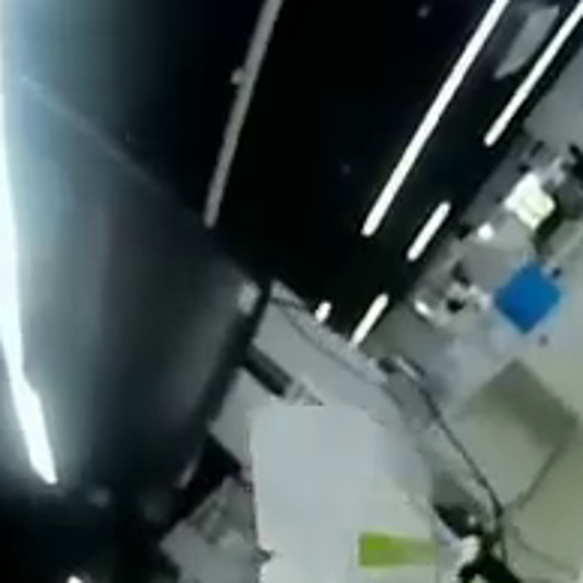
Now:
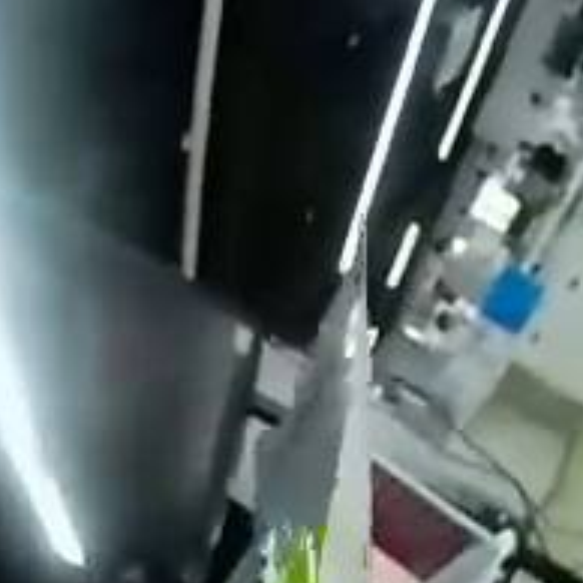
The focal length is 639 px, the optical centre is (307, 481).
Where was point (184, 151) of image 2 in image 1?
[233, 86]
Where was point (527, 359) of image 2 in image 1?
[530, 359]
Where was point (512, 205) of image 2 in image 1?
[546, 205]
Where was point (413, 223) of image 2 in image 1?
[445, 201]
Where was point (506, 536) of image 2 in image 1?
[471, 542]
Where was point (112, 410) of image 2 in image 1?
[107, 337]
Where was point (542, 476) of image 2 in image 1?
[518, 481]
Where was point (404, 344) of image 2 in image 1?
[411, 317]
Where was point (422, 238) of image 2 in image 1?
[450, 218]
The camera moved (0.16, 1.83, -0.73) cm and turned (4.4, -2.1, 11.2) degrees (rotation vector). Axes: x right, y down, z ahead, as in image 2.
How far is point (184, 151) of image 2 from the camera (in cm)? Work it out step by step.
In image 1: (233, 86)
Lens distortion: too large to triangulate
Depth by eye ≈ 286.1 cm
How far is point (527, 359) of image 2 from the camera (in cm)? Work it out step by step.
In image 1: (530, 359)
Lens distortion: too large to triangulate
Depth by eye ≈ 291.2 cm
